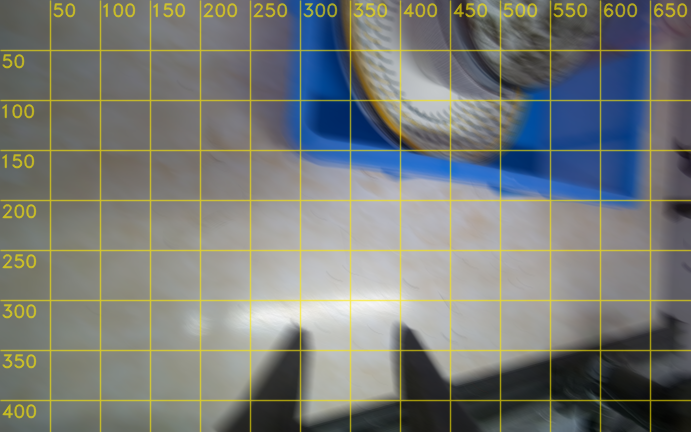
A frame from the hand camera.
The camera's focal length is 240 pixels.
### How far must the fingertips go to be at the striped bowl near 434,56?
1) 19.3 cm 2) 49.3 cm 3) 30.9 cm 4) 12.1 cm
1

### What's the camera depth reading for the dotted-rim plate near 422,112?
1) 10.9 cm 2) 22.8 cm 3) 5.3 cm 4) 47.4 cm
2

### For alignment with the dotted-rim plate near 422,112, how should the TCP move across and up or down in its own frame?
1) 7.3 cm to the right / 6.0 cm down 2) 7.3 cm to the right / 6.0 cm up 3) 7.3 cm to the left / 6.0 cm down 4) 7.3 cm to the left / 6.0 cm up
2

